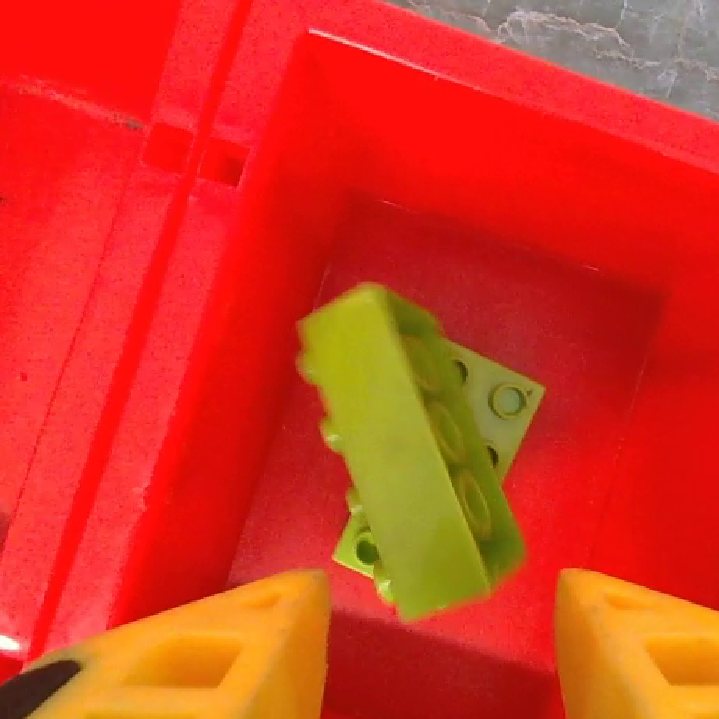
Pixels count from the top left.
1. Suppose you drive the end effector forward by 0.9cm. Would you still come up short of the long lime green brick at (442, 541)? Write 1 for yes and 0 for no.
1
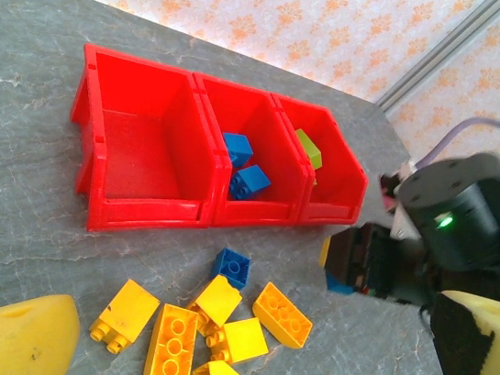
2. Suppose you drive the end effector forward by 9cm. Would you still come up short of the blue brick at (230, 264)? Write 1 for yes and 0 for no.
1
